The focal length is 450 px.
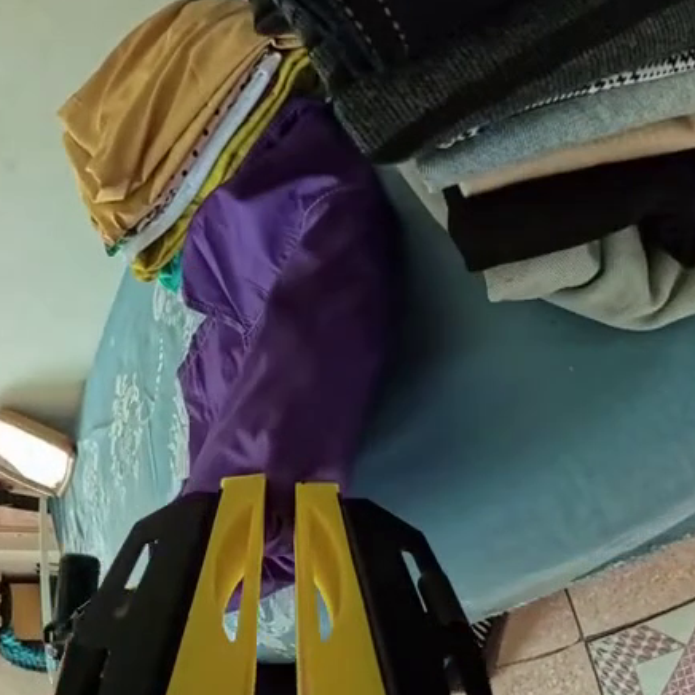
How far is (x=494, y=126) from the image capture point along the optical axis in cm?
10.8

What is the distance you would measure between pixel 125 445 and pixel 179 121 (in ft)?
1.807

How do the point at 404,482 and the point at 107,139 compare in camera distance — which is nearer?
the point at 404,482

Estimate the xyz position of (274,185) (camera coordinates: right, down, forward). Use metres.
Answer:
(-0.046, -0.113, 0.307)

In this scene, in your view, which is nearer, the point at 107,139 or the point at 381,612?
the point at 381,612

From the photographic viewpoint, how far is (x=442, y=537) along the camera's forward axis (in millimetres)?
204

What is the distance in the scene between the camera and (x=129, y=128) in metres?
0.350

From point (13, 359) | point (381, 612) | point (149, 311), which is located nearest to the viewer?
point (381, 612)

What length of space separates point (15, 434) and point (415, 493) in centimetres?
123.0

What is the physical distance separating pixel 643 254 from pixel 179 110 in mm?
351

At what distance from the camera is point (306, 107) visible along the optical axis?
357mm

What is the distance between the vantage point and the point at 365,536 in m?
0.092

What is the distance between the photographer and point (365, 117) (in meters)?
0.094

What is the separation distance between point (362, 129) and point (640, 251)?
102 millimetres

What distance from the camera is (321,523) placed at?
96 millimetres

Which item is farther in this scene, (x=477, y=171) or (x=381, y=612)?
(x=477, y=171)

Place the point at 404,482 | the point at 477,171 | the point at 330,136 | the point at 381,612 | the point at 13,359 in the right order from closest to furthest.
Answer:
the point at 381,612, the point at 477,171, the point at 404,482, the point at 330,136, the point at 13,359

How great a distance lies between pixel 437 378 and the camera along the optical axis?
22.1 cm

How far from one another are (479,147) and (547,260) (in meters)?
0.051

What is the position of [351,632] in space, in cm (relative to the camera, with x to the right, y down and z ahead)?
(0.2, 4.8, 6.7)

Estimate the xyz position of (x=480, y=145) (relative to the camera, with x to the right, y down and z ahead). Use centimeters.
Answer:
(3.4, -5.3, 11.2)

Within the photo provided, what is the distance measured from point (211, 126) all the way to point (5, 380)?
3.252 ft

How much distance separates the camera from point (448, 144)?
111mm
